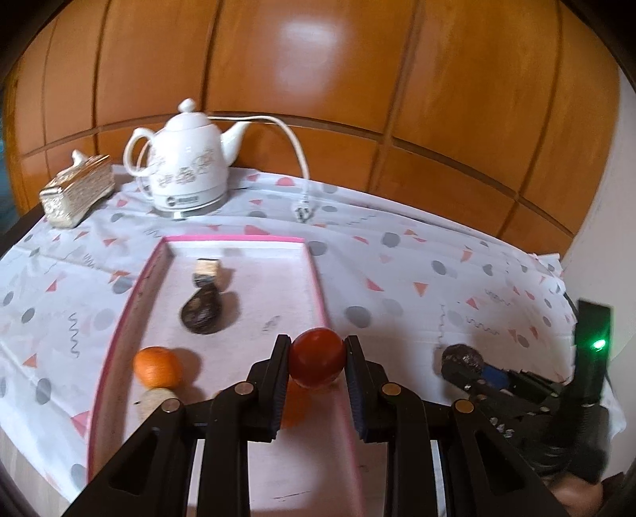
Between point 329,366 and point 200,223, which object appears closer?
point 329,366

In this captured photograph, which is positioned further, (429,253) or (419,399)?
(429,253)

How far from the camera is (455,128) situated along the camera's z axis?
36.9cm

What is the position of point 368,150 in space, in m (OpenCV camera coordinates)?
(0.104, -0.251, 0.431)

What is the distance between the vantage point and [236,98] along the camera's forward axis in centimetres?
36.8

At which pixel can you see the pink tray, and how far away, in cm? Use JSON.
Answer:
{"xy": [311, 279], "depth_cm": 25.5}

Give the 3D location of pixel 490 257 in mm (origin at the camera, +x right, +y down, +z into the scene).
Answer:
(355, -40, 405)

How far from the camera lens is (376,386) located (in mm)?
81

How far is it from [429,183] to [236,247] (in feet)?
1.363

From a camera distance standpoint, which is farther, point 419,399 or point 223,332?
point 223,332

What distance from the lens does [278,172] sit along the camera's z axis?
0.469 meters

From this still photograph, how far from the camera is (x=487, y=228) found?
1.653 ft

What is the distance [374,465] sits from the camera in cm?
14.4

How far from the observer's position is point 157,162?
11.48 inches

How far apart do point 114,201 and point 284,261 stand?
421mm

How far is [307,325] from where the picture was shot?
9.38 inches

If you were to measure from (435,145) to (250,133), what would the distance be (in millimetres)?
376

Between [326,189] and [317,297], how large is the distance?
0.299 meters
